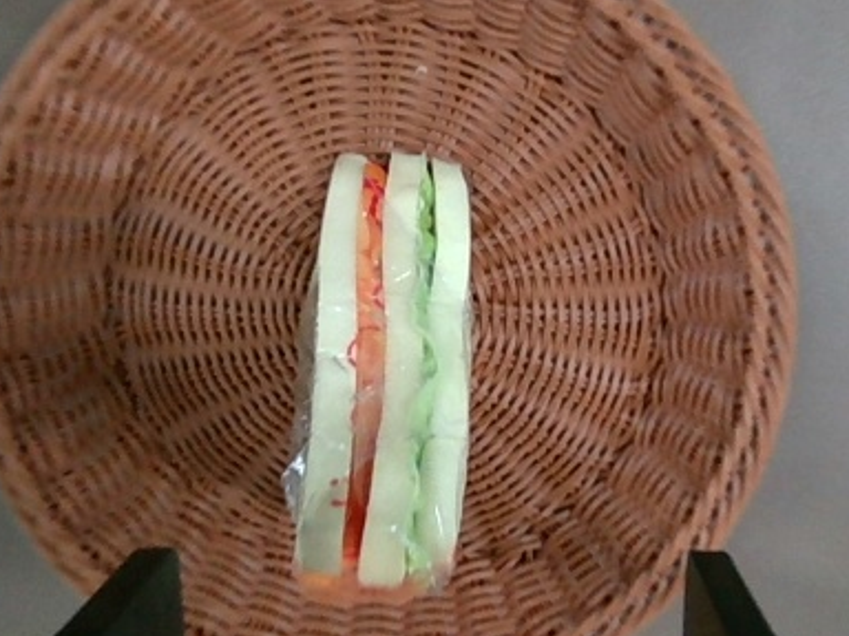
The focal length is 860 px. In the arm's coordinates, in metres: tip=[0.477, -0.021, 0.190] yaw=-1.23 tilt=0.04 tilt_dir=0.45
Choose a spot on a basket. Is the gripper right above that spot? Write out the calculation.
Basket: at (80, 281)
Going straight down, the gripper lands at: (463, 424)
Gap right in the image ≈ -0.149 m
Gap up in the image ≈ 0.038 m
Image right, in the arm's axes = (cos(yaw), sin(yaw)) = (cos(-1.23), sin(-1.23)) = (0.334, -0.942)
Image up, in the arm's axes = (-sin(yaw), cos(yaw)) = (0.942, 0.334)
Move = gap right × image right + gap up × image up = -0.149 × (0.334, -0.942) + 0.038 × (0.942, 0.334) = (-0.014, 0.153) m
New position = tip + move = (0.477, -0.021) + (-0.014, 0.153) = (0.463, 0.132) m
Length of the move = √((-0.014)² + 0.153²) = 0.154 m
Lined up (within 0.02 m)? 0.154 ≥ 0.02, so no
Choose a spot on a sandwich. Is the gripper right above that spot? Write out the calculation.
Sandwich: at (381, 378)
Going straight down, the gripper lands at: (463, 424)
Gap right in the image ≈ -0.024 m
Gap up in the image ≈ 0.015 m
Image right, in the arm's axes = (cos(yaw), sin(yaw)) = (cos(-1.23), sin(-1.23)) = (0.334, -0.942)
Image up, in the arm's axes = (-sin(yaw), cos(yaw)) = (0.942, 0.334)
Move = gap right × image right + gap up × image up = -0.024 × (0.334, -0.942) + 0.015 × (0.942, 0.334) = (0.006, 0.028) m
New position = tip + move = (0.477, -0.021) + (0.006, 0.028) = (0.483, 0.007) m
Length of the move = √(0.006² + 0.028²) = 0.029 m
Lined up (within 0.02 m)? 0.029 ≥ 0.02, so no
